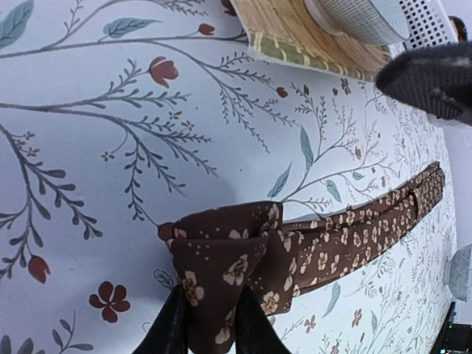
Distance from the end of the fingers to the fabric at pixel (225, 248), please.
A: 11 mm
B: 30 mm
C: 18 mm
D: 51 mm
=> B
